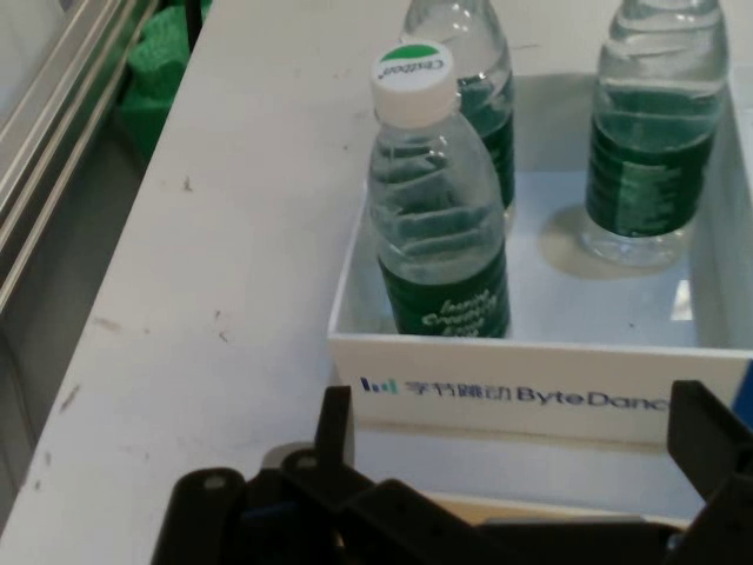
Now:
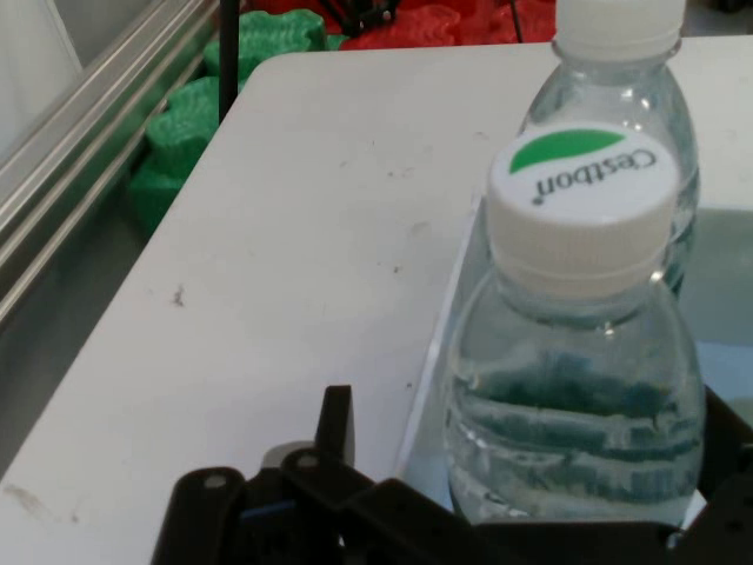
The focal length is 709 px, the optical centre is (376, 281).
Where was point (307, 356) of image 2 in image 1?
[288, 213]
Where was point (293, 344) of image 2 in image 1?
[276, 207]
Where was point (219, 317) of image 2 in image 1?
[220, 195]
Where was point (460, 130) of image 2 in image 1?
[387, 33]
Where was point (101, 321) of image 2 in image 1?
[133, 208]
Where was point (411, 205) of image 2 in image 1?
[353, 98]
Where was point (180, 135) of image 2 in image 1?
[158, 61]
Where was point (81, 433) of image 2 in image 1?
[137, 281]
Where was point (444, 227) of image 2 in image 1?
hidden
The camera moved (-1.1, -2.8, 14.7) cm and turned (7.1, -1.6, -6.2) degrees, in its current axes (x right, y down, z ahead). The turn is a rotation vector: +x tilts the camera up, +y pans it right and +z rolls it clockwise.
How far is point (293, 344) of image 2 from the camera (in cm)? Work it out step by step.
Match in image 1: (276, 207)
Lens distortion: small
Without the rotation = (276, 207) rotated by (-7.1, 1.6, 6.2) degrees = (300, 286)
Shift in y = 286 - 344 = -58 px
Pixels from centre = 286 - 281 = 5 px
Depth = (focal length * move down - pixels from centre * move ahead) / shift = (709 * (-2.8) - 5 * 14.7) / (-58) = (-1985.2 - 73.5) / (-58) = -2058.7 / (-58) = 35.5 cm
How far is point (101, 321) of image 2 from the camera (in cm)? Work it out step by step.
Match in image 1: (133, 208)
Lens distortion: small
Without the rotation = (133, 208) rotated by (-7.1, 1.6, 6.2) degrees = (161, 272)
Shift in x = 161 - 101 = 60 px
Pixels from centre = 161 - 376 = -215 px
Depth = (focal length * move right - pixels from centre * move ahead) / shift = (709 * (-1.1) - (-215) * 14.7) / 60 = (-779.9 - (-3160.5)) / 60 = 2380.6 / 60 = 39.7 cm
